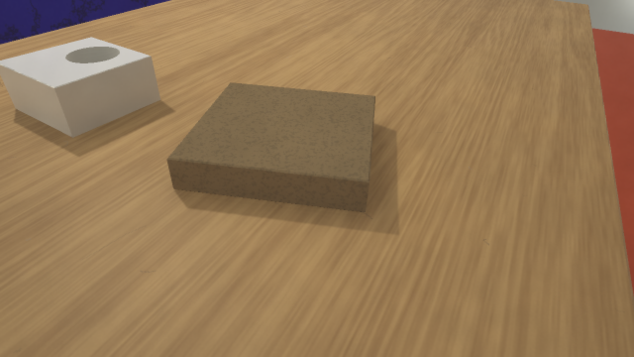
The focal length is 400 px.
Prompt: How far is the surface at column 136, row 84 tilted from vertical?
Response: 0°.

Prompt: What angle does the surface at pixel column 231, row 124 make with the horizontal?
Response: 0°.

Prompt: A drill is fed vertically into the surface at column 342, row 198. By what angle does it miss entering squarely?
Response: 90°.

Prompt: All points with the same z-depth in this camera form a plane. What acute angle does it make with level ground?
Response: 54°.

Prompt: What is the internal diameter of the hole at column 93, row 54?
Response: 1.4in.

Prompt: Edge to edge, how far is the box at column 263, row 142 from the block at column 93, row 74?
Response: 2.3in.

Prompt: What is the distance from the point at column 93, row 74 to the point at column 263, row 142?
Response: 5.1in.

